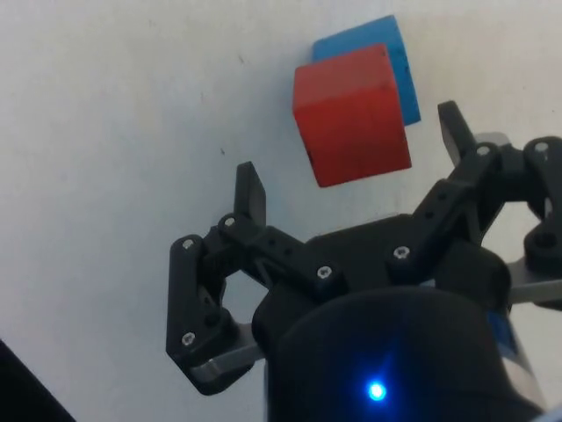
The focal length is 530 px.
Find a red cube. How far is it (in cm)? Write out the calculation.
Location: (346, 103)
Opposite edges: (334, 58), (364, 176)
Size in the image = √((364 - 334)² + (176 - 58)²) = 122 px
Physical size ≈ 6.2 cm
Distance = focal length × physical size / size in the image = 530 × 6.2 / 122 = 26.9 cm
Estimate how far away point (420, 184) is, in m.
0.39
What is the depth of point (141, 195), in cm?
41.3
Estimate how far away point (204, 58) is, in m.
0.34
